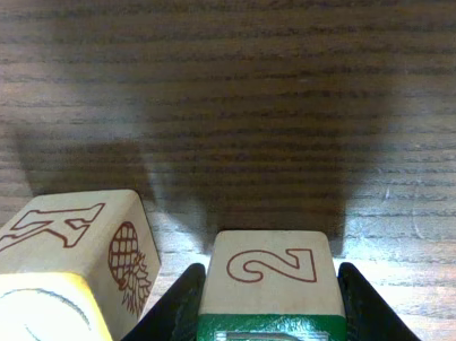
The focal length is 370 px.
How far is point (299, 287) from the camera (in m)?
0.079
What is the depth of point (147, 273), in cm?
9.7
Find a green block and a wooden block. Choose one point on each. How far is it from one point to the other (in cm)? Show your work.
Green block: pixel (237, 335), depth ≈ 7.3 cm
Wooden block: pixel (273, 307), depth ≈ 7.4 cm
Difference in the image plane ≈ 0.9 cm
Depth difference = 7.4 - 7.3 = 0.1 cm
Total distance = sqrt(difference in the image plane^2 + depth difference^2) = sqrt(0.9^2 + 0.1^2) = 0.9 cm
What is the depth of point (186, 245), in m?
0.104
